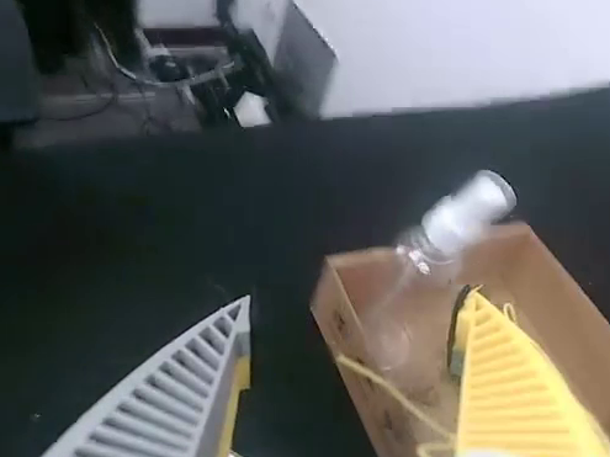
**Question:** How far do you reckon the surface at x=245, y=99 is from the surface at x=163, y=101?
**Answer:** 21.9 centimeters.

**Question:** Is the surface at x=222, y=288 nearer the camera than the surface at x=245, y=99, or is it the reverse?
**Answer:** The surface at x=222, y=288.

**Question:** Is the surface at x=547, y=267 nearer to the point the photo was taken from than the surface at x=354, y=361?
**Answer:** No.

**Question:** Need depth of the surface at x=94, y=442 from the camera.
**Answer:** 8.3 centimeters.

**Question:** How distant is the surface at x=391, y=100 from the surface at x=547, y=267?
**Answer:** 75.9 centimeters.

